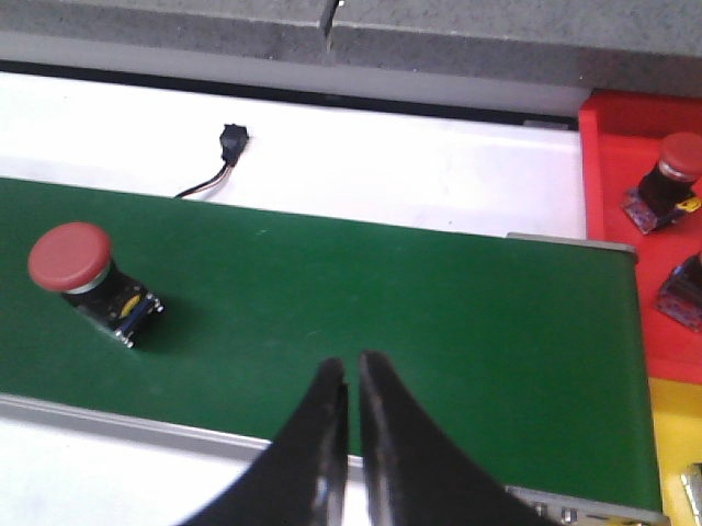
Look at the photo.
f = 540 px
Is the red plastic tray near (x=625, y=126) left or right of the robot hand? right
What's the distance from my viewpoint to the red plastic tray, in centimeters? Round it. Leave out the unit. 46
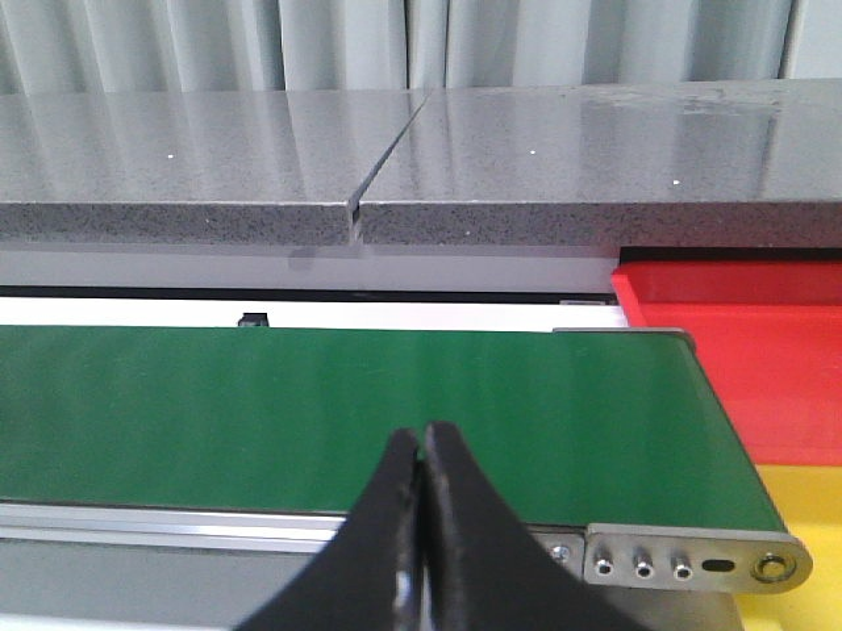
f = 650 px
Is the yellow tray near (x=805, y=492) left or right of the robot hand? right
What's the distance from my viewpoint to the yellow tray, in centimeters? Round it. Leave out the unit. 33
